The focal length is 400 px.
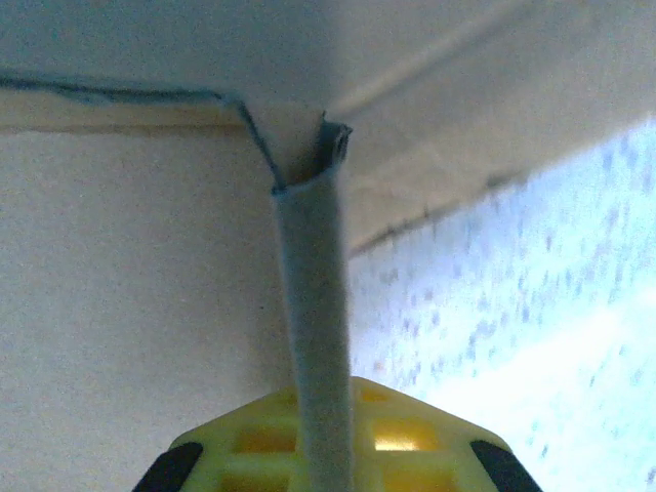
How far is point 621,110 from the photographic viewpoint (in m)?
0.10

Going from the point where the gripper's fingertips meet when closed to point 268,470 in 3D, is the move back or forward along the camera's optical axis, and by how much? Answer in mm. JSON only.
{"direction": "back", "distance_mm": 35}

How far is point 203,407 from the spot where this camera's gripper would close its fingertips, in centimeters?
8.0

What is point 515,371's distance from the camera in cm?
12.3

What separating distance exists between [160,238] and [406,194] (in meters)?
0.08

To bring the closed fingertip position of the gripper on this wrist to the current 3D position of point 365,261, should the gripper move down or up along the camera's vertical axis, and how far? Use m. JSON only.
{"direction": "up", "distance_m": 0.031}

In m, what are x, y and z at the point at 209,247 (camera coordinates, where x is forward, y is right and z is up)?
(0.129, -0.039, 0.001)

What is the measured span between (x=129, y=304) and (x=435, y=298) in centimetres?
10.3

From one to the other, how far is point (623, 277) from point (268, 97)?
0.11 metres

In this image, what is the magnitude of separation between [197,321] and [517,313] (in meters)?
0.10

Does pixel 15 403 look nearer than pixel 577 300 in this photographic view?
No

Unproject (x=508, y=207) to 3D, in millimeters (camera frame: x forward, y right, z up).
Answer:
(112, 50, 12)

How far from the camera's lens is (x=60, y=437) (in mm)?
163

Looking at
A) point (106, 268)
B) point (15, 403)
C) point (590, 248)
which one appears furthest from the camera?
point (15, 403)

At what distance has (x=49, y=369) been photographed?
0.15 metres

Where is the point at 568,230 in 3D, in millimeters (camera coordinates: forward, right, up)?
(109, 66, 6)

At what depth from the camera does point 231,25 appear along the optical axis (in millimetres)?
120

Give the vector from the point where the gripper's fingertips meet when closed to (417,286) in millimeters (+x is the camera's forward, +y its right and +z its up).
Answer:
(32, 26, 23)

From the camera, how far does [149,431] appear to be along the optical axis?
157 mm

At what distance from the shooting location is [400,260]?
12.5cm

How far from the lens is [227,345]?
0.461 feet

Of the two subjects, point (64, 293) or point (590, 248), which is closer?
point (590, 248)

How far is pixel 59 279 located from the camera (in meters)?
0.14

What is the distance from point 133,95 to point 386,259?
96 mm

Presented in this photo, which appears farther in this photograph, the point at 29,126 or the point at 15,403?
the point at 15,403

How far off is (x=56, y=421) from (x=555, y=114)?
20.6 cm

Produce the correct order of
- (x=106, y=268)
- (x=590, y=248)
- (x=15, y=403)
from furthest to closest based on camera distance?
1. (x=15, y=403)
2. (x=106, y=268)
3. (x=590, y=248)
